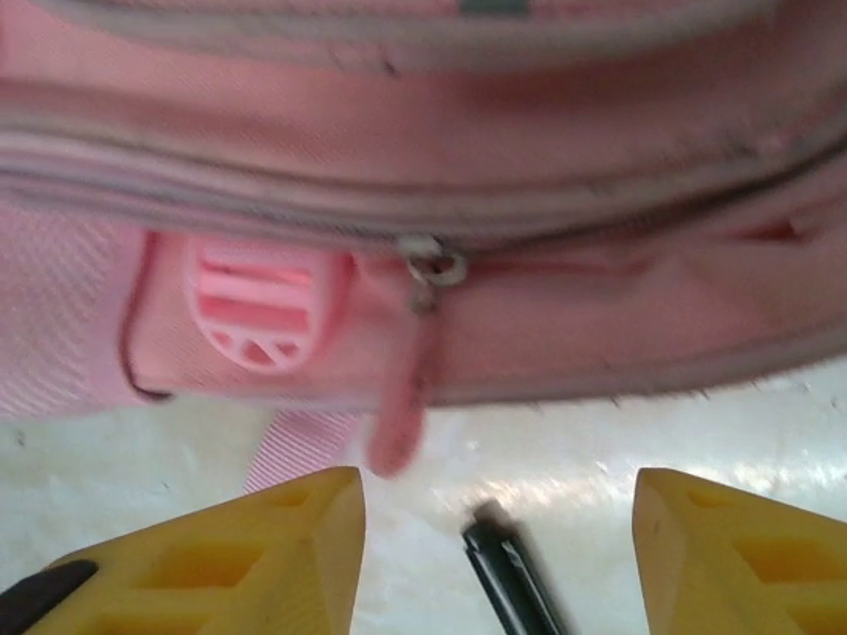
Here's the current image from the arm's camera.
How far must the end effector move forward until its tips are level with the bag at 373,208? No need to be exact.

about 3 centimetres

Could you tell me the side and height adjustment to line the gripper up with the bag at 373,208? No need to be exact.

left: 2 centimetres, up: 4 centimetres

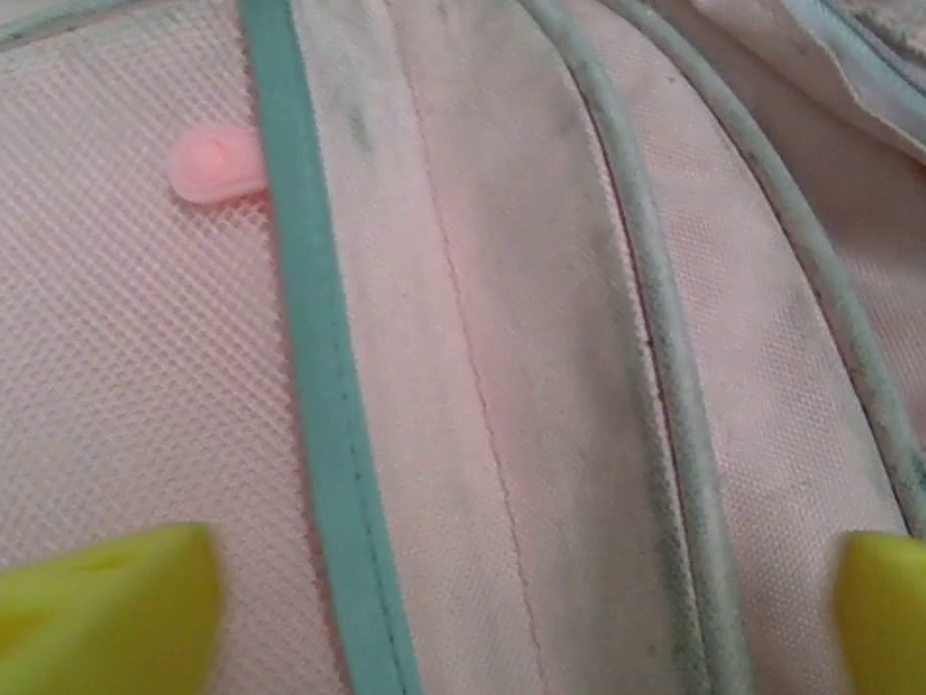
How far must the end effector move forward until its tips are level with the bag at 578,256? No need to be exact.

about 3 centimetres

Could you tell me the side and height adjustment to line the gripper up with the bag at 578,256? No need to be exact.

right: 1 centimetre, up: 3 centimetres

